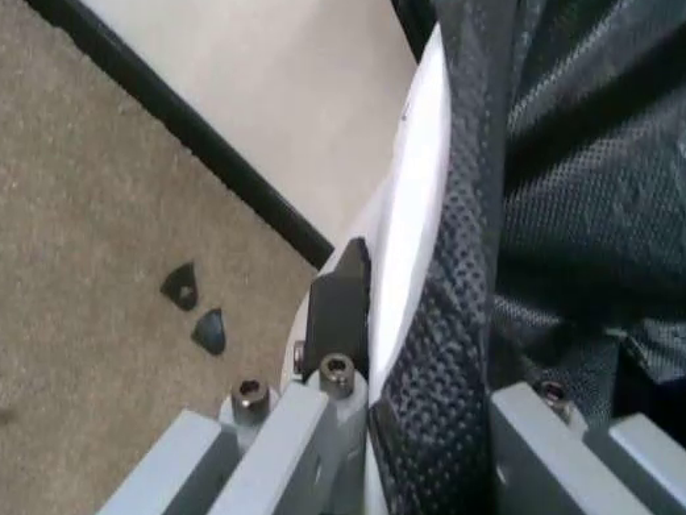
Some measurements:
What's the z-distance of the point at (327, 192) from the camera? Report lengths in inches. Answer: 23.0 in
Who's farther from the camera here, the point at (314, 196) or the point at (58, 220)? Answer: the point at (314, 196)
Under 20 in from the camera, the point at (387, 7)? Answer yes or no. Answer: yes
